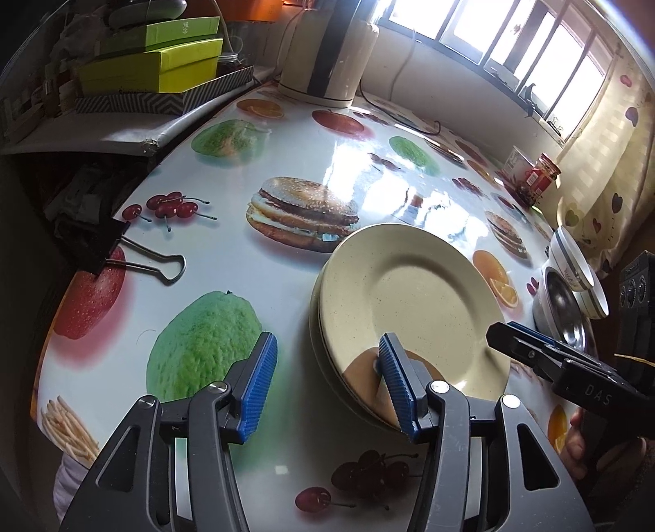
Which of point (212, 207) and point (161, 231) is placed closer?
point (161, 231)

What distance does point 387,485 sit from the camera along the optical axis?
0.106 metres

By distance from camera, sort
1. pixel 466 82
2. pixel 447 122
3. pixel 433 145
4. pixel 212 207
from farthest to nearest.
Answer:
pixel 447 122, pixel 466 82, pixel 433 145, pixel 212 207

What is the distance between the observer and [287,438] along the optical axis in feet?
0.367

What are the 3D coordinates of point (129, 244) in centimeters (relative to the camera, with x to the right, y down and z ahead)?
(-14.4, -2.2, 14.2)

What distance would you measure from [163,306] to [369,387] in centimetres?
12.6

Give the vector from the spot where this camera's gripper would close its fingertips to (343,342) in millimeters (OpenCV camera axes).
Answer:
(9, -2, -14)

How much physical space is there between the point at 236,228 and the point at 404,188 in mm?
193

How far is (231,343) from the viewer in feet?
0.434

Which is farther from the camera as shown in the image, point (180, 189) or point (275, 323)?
point (180, 189)

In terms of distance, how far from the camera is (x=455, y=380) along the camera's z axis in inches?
5.22

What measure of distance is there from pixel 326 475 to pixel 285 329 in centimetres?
9.0

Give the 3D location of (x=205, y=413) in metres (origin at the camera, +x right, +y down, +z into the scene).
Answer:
(-0.037, 0.042, 0.062)

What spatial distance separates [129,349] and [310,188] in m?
0.194

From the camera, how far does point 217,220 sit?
0.174m

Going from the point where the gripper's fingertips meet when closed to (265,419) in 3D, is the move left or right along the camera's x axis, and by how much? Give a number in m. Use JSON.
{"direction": "left", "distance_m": 0.032}

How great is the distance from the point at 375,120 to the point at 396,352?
0.424 m

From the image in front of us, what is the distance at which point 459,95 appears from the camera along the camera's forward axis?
479mm

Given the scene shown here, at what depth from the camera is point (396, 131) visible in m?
0.378

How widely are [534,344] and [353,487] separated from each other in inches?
5.50

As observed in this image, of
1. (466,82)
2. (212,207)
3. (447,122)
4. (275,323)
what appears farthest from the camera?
(447,122)

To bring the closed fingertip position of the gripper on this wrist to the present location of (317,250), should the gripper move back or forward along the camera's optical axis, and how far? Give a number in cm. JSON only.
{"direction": "forward", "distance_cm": 5.4}

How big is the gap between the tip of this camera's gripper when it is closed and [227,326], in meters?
0.058

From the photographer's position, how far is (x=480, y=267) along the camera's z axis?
0.769 feet

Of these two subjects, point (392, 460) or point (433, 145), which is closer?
point (392, 460)

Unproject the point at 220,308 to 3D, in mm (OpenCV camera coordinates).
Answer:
(-63, 21, 141)

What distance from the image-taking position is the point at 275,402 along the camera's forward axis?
4.78 inches
